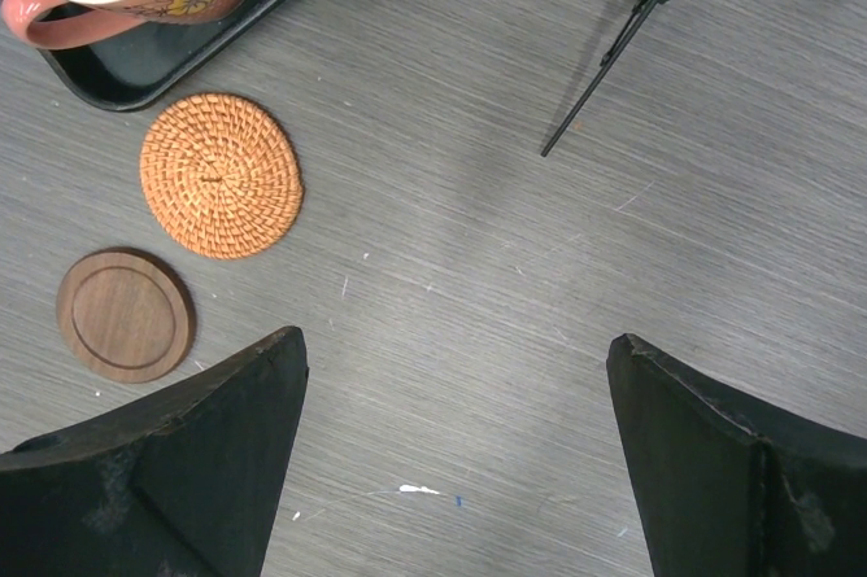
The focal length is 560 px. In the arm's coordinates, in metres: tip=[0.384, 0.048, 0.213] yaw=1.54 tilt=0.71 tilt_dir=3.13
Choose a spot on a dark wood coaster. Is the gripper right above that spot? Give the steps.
Dark wood coaster: pixel (123, 302)
Where the gripper would land: (467, 249)
Error right in the picture ≈ -0.220 m
Error up in the picture ≈ -0.035 m
Picture right, in the arm's axes = (cos(yaw), sin(yaw)) = (cos(1.54), sin(1.54)) = (0.031, 1.000)
Picture up, in the arm's axes = (-sin(yaw), cos(yaw)) = (-1.000, 0.031)
Move = error right * picture right + error up * picture up = -0.220 * (0.031, 1.000) + (-0.035) * (-1.000, 0.031) = (0.028, -0.221) m
Goal = tip + move = (0.384, 0.048) + (0.028, -0.221) = (0.412, -0.173) m
Length of the move = sqrt(0.028^2 + (-0.221)^2) = 0.223 m
Lined up (within 0.02 m)? 0.223 >= 0.02, so no
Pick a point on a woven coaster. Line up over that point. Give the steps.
Woven coaster: pixel (219, 164)
Where the gripper would land: (467, 249)
Error right in the picture ≈ -0.149 m
Error up in the picture ≈ 0.052 m
Picture right, in the arm's axes = (cos(yaw), sin(yaw)) = (cos(1.54), sin(1.54)) = (0.031, 1.000)
Picture up, in the arm's axes = (-sin(yaw), cos(yaw)) = (-1.000, 0.031)
Move = error right * picture right + error up * picture up = -0.149 * (0.031, 1.000) + 0.052 * (-1.000, 0.031) = (-0.057, -0.147) m
Goal = tip + move = (0.384, 0.048) + (-0.057, -0.147) = (0.327, -0.099) m
Length of the move = sqrt((-0.057)^2 + (-0.147)^2) = 0.158 m
Lined up before the move (within 0.02 m)? 0.158 >= 0.02, so no
